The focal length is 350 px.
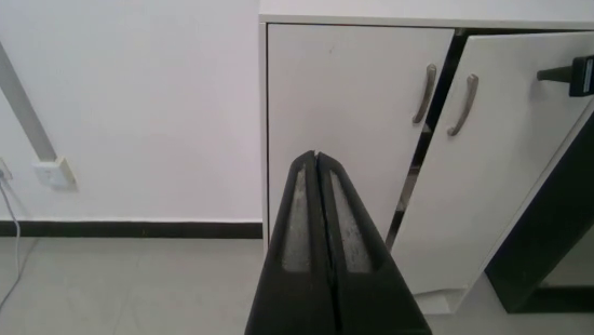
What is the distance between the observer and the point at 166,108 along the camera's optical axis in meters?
0.827

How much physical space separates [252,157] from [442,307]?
65.5 centimetres

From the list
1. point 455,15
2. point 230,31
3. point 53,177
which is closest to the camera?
point 455,15

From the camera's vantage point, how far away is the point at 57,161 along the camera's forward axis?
89.4 centimetres

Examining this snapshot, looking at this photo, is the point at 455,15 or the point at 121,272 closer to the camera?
the point at 455,15

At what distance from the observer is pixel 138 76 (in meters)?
0.776

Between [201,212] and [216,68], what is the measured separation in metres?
0.459

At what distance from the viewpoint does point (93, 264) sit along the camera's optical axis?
1.023 metres

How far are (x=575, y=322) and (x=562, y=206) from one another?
1.391 ft

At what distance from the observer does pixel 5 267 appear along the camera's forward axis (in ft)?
3.300

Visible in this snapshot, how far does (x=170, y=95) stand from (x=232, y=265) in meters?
0.522

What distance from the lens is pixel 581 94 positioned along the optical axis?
444 millimetres

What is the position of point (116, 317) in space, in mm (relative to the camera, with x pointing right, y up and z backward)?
(-478, -395, -907)

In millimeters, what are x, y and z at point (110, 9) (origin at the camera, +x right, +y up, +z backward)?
(-364, 308, -690)

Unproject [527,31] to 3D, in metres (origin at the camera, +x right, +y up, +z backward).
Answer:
(0.308, 0.181, -0.489)

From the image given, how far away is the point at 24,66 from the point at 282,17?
2.146 ft

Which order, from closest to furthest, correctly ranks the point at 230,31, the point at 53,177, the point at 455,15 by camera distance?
the point at 455,15
the point at 230,31
the point at 53,177

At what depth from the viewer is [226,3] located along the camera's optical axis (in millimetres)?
693

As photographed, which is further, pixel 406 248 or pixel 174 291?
pixel 174 291

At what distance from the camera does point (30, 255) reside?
1.035m

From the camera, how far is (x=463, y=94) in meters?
0.527

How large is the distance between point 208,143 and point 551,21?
703mm

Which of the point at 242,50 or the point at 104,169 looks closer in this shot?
the point at 242,50
